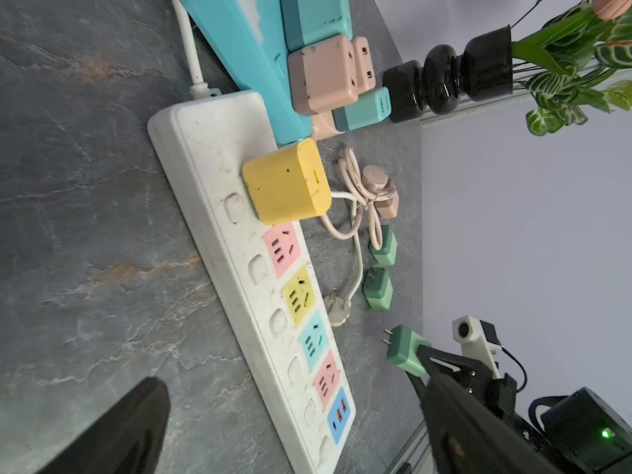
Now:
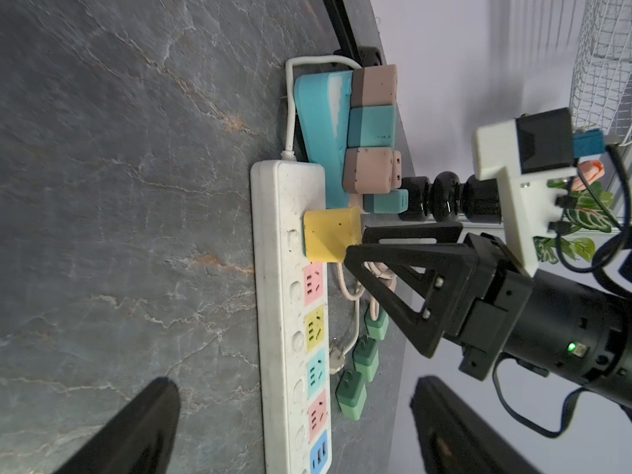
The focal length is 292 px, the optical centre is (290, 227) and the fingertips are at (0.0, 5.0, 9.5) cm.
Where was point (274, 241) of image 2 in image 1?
[207, 219]
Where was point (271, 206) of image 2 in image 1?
[186, 174]
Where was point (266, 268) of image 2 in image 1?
[210, 253]
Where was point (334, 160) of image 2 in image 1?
[271, 76]
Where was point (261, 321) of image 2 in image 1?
[229, 311]
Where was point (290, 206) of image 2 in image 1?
[215, 164]
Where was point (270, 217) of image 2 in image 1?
[191, 189]
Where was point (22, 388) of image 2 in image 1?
out of view
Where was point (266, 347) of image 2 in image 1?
[242, 338]
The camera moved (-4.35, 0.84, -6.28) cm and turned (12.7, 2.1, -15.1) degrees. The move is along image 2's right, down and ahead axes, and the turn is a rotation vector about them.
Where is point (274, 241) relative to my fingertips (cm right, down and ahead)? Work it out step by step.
Match in image 1: (207, 219)
Lens distortion: small
Corrected for the turn = (207, 219) rotated by (-12.7, -2.1, 15.1) degrees = (191, 260)
Parallax in x = 191 − 274 = -83 px
Pixels from centre = 191 − 290 = -99 px
Depth = (focal length × move right − pixels from centre × move ahead) ÷ parallax = (292 × (-4.35) − (-99) × (-6.28)) ÷ (-83) = (-1270.2 − 621.72) ÷ (-83) = -1891.92 ÷ (-83) = 22.8 cm
Right of the camera = (x − centre x) × depth ÷ focal length = (274 − 290) × 22.8 ÷ 292 = -1.2 cm
Down from the camera = (y − centre y) × depth ÷ focal length = (241 − 227) × 22.8 ÷ 292 = 1.1 cm
Offset = (right, down, depth) − fingertips = (-1.2, 1.1, 22.8) − (0.0, 5.0, 9.5) = (-1.2, -3.9, 13.3) cm
Between the fingers? no
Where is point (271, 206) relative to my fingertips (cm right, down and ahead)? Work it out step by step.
Match in image 1: (186, 174)
Lens distortion: small
Corrected for the turn = (186, 174) rotated by (-12.7, -2.1, 15.1) degrees = (186, 212)
Parallax in x = 186 − 271 = -85 px
Pixels from centre = 186 − 290 = -104 px
Depth = (focal length × move right − pixels from centre × move ahead) ÷ parallax = (292 × (-4.35) − (-104) × (-6.28)) ÷ (-85) = (-1270.2 − 653.12) ÷ (-85) = -1923.32 ÷ (-85) = 22.6 cm
Right of the camera = (x − centre x) × depth ÷ focal length = (271 − 290) × 22.6 ÷ 292 = -1.5 cm
Down from the camera = (y − centre y) × depth ÷ focal length = (206 − 227) × 22.6 ÷ 292 = -1.6 cm
Offset = (right, down, depth) − fingertips = (-1.5, -1.6, 22.6) − (0.0, 5.0, 9.5) = (-1.5, -6.6, 13.1) cm
Between the fingers? no
